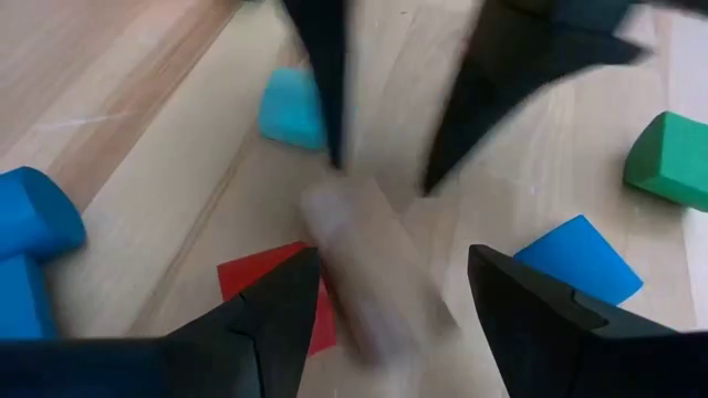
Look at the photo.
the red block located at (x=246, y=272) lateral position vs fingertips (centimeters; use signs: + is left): +4.4
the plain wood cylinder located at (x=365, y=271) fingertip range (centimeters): 0.8
